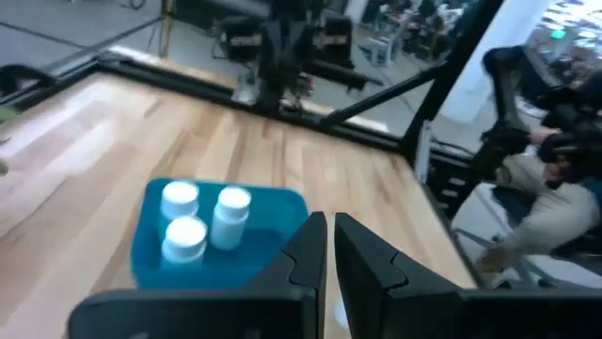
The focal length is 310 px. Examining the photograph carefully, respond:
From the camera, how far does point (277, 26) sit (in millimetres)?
436

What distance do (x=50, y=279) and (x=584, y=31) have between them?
3.993 meters

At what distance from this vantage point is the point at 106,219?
38.2cm

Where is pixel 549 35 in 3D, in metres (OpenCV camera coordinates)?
(2.348, -1.309, 2.875)

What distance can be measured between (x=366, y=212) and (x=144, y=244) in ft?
1.277

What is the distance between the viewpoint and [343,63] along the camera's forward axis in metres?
0.470

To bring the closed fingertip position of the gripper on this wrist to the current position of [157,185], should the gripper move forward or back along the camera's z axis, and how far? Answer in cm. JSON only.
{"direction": "forward", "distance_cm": 25.2}

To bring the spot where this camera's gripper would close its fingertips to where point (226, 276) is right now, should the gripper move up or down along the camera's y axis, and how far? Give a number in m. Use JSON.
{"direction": "down", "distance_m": 0.083}

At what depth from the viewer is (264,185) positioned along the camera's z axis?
0.548 m

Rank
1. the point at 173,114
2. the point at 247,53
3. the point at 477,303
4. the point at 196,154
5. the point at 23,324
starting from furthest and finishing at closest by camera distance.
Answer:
the point at 173,114, the point at 196,154, the point at 247,53, the point at 23,324, the point at 477,303

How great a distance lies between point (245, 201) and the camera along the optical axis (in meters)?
0.361

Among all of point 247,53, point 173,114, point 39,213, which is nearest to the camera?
point 39,213

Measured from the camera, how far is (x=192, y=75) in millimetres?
758

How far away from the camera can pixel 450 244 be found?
0.578m

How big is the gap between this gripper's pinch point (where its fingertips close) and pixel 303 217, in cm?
32.0

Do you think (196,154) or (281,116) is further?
(281,116)

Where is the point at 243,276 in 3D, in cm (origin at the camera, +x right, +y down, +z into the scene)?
(-6.1, 10.4, 30.5)

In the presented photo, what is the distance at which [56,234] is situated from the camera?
1.133ft

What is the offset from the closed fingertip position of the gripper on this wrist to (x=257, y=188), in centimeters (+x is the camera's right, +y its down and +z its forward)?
(-7.1, 0.2, 29.0)

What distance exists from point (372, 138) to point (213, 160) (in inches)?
16.84

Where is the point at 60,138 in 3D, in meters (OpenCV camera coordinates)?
(-0.385, -0.053, 0.477)

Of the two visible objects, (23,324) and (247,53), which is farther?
(247,53)

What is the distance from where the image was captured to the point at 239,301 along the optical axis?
3.4 centimetres

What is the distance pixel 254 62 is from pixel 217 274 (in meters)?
0.319

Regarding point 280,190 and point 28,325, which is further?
point 280,190

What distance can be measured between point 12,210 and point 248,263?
0.282 m

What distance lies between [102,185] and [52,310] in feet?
0.621
